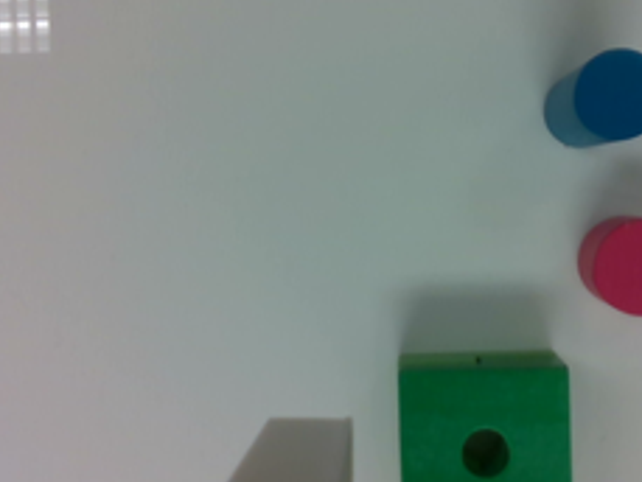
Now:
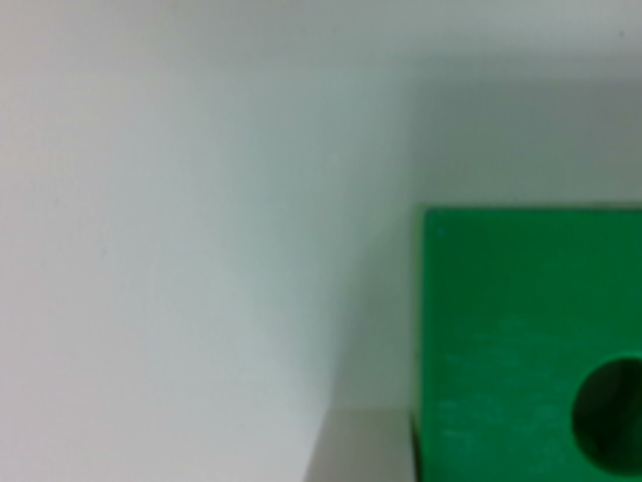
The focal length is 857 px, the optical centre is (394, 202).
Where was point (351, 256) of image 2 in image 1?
[369, 378]
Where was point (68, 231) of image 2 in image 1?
[242, 368]
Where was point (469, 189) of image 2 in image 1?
[423, 346]
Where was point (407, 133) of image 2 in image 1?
[394, 321]
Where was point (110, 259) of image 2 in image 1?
[261, 380]
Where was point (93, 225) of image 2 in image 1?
[253, 365]
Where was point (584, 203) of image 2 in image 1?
[476, 352]
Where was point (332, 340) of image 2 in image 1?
[361, 416]
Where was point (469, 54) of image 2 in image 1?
[421, 285]
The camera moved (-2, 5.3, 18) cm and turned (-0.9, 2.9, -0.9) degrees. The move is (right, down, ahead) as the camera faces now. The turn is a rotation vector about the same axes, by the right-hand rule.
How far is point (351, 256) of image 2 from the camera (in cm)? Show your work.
Match in image 1: (369, 378)
Lens distortion: small
With the camera's turn undone = (369, 378) rotated by (0.9, -2.9, 0.9) degrees = (323, 364)
Parallax in y = 364 - 256 = 108 px
Pixels from centre = 364 - 202 = 162 px
Depth = (focal length * move down - pixels from centre * move ahead) / parallax = (857 * 5.3 - 162 * 18) / 108 = (4542.1 - 2916) / 108 = 1626.1 / 108 = 15.1 cm
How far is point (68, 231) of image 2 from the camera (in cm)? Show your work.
Match in image 1: (242, 368)
Lens distortion: small
With the camera's turn undone = (242, 368) rotated by (0.9, -2.9, 0.9) degrees = (195, 353)
Parallax in x = 195 - 68 = 127 px
Pixels from centre = 195 - 394 = -199 px
Depth = (focal length * move right - pixels from centre * move ahead) / parallax = (857 * (-2) - (-199) * 18) / 127 = (-1714 - (-3582)) / 127 = 1868 / 127 = 14.7 cm
